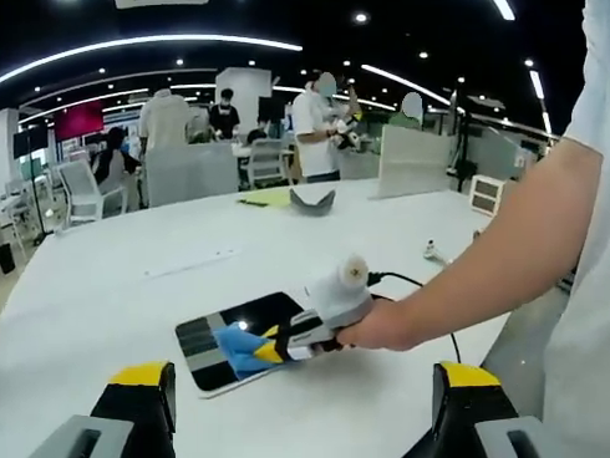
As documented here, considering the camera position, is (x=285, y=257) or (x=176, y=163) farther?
(x=176, y=163)

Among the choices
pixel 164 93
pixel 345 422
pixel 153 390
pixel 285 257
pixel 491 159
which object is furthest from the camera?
pixel 491 159

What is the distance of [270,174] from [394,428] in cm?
325.6

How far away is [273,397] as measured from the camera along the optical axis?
0.30 metres

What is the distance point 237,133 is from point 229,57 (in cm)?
227.9

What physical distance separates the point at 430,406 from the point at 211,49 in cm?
581.6

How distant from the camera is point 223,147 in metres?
1.27

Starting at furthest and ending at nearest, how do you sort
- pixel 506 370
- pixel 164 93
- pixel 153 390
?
pixel 164 93 > pixel 506 370 > pixel 153 390

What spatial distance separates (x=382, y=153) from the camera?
1.17 m

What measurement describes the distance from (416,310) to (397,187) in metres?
1.17

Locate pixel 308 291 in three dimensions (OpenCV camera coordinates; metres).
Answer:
(0.004, 0.075, 0.309)

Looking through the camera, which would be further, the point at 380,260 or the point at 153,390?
the point at 380,260

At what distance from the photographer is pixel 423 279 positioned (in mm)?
596

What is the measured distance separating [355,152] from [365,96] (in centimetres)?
454.2

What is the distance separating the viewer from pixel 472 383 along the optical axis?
7.6 centimetres

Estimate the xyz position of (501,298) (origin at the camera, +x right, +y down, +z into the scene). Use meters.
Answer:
(0.183, 0.059, 0.189)

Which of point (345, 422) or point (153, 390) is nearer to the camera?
point (153, 390)

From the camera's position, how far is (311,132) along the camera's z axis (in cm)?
164.2

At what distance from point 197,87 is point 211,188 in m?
5.88

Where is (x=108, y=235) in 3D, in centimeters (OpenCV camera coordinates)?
(-69.9, 0.9, 75.5)

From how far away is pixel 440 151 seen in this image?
4.904 feet

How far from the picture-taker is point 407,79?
186.60 inches

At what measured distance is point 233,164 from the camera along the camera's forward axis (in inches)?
51.85
